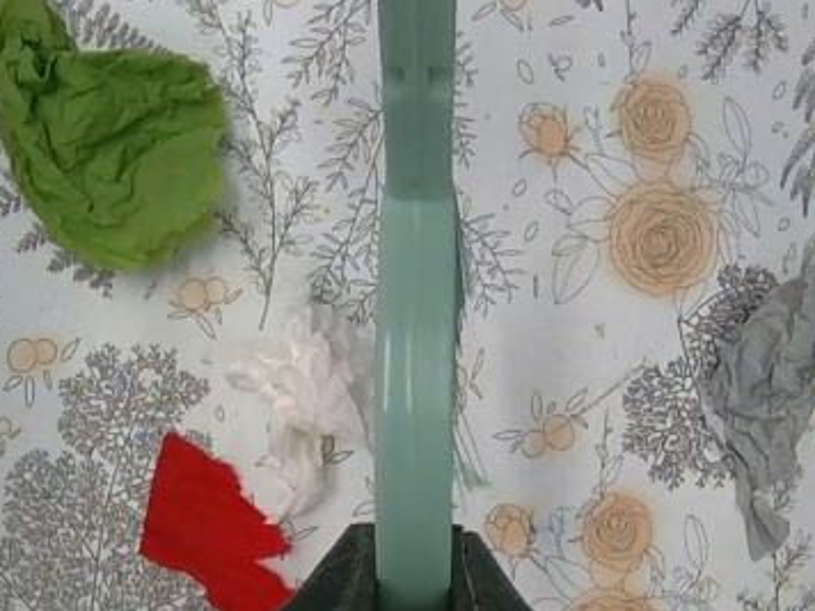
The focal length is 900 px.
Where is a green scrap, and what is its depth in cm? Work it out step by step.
Position in the image: (108, 133)
Endpoints: (48, 233), (127, 51)
Size in the image = √((127 − 48)² + (233 − 51)²) = 198 px
True size ≈ 6.1 cm
Depth = focal length × true size ÷ size in the image = 900 × 6.1 ÷ 198 = 27.7 cm
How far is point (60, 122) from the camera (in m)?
0.275
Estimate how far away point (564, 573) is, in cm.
32.6
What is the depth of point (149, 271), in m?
0.300
